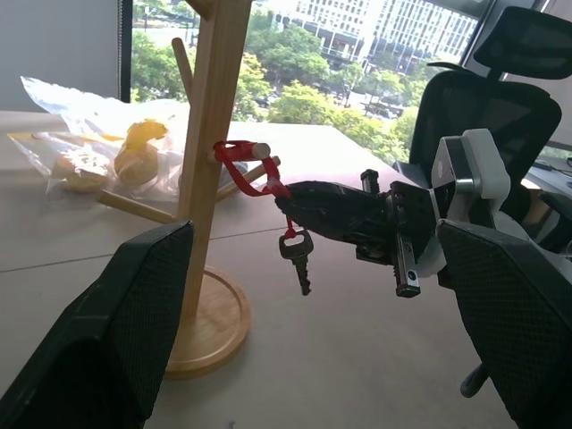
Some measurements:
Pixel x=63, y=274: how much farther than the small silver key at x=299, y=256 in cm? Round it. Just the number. 7
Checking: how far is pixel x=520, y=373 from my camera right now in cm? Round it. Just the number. 7
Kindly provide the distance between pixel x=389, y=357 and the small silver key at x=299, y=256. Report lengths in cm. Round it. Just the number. 16
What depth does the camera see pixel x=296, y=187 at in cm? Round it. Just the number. 23
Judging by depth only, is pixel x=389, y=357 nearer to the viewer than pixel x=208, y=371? No
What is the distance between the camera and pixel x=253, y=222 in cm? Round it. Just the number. 49
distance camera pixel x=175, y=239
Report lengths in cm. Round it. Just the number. 9
